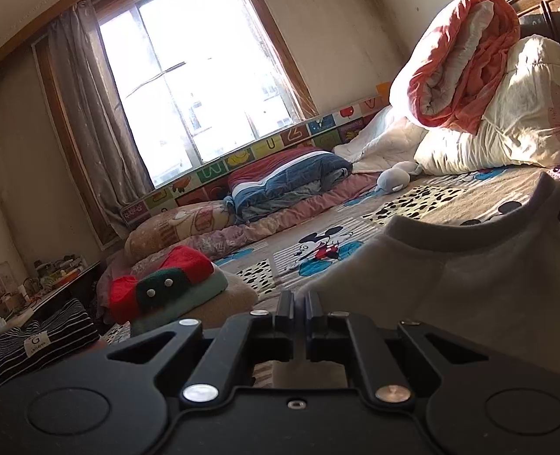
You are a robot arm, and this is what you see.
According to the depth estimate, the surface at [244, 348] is eight centimetres from the camera.
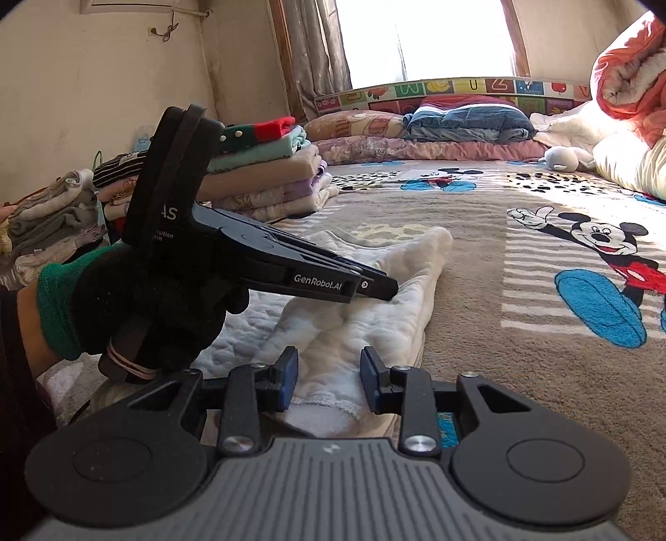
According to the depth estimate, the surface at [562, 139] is eighty-five centimetres from the camera.
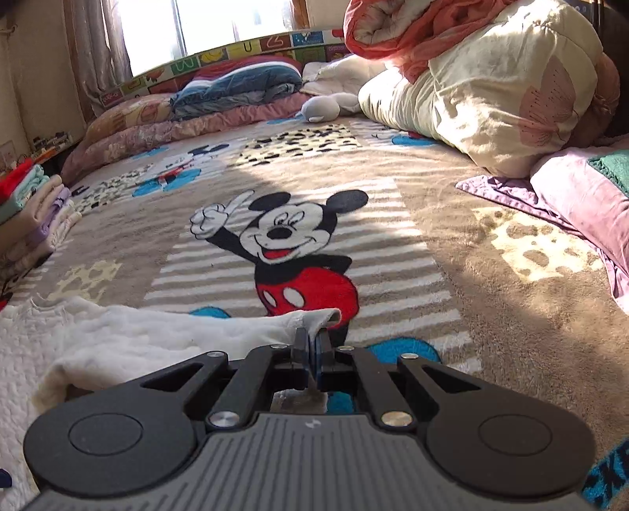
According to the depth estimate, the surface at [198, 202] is forty-four centimetres from the camera.
